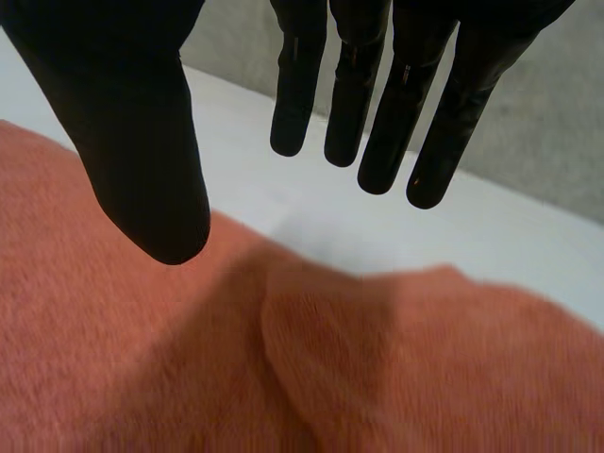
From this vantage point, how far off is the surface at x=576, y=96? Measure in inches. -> About 20.5 in.
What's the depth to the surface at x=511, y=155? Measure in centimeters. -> Close to 57.7 cm.
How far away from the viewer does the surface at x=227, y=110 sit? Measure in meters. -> About 0.512 m.
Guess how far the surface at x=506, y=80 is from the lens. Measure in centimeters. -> Maybe 53.6 cm.
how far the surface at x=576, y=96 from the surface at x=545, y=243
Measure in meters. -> My estimate is 0.227 m.
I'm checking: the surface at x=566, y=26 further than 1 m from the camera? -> no
